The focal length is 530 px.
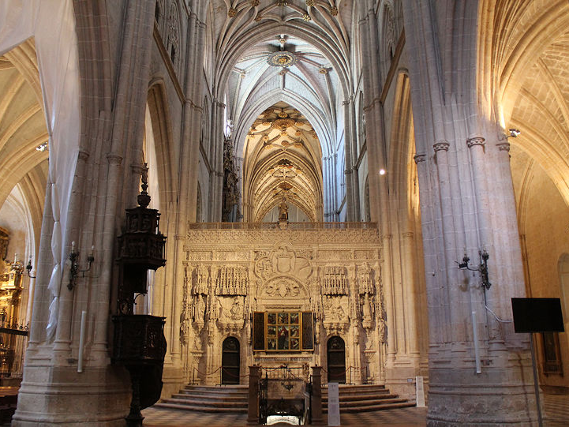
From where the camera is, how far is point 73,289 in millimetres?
10650

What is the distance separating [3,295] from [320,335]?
1689 cm

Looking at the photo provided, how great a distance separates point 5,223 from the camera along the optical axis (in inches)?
1106

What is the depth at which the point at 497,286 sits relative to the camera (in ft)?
34.8

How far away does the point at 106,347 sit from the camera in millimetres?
10711

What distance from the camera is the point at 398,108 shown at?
17.6 meters

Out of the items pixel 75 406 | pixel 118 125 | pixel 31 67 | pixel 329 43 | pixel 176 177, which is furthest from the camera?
pixel 329 43

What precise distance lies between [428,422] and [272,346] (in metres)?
8.91

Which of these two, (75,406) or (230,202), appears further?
(230,202)

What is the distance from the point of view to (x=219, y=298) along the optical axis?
19271 millimetres

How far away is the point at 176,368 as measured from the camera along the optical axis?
17461mm

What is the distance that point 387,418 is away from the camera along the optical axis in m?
12.6

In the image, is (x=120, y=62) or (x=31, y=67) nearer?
(x=120, y=62)

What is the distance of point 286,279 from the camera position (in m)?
19.4

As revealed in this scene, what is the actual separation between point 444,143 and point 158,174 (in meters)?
10.7

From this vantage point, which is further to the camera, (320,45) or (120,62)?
(320,45)

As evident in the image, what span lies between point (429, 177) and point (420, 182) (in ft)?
1.17

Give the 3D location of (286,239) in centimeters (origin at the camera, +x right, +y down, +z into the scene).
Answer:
(9, 96, 1973)

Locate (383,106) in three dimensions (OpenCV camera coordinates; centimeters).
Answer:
(377, -407, 2035)

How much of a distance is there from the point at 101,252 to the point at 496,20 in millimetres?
10054

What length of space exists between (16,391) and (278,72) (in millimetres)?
25745

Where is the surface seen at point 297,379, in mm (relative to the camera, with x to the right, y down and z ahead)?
(276, 3618, 11640)

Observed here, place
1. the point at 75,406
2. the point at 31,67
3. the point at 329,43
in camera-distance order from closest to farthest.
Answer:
the point at 75,406 → the point at 31,67 → the point at 329,43
